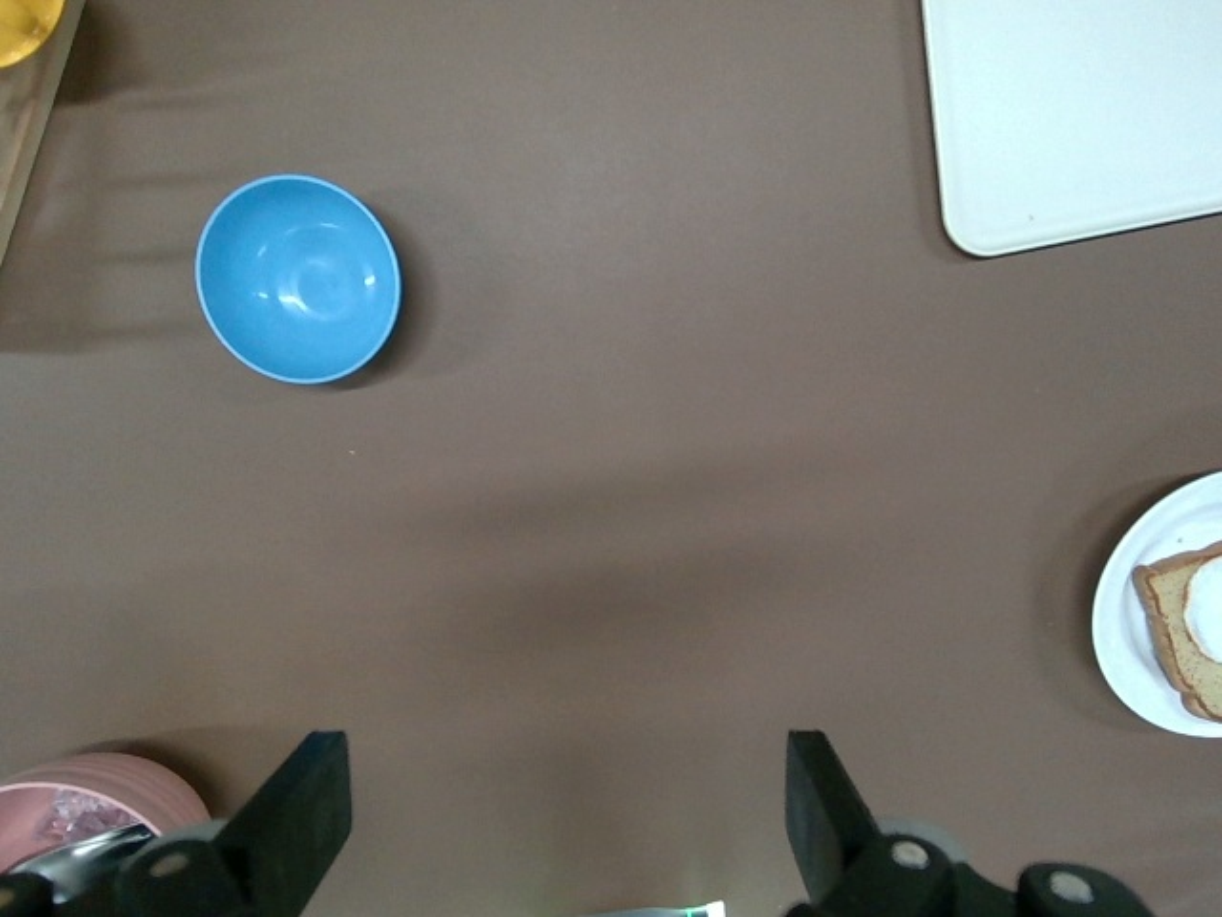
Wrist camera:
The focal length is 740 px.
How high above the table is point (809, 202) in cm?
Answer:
It's 0.0 cm up.
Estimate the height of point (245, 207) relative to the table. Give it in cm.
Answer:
Its height is 4.2 cm.
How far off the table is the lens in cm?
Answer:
The camera is at 55.8 cm.
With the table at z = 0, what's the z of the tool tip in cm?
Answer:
I'd estimate 40.9 cm.
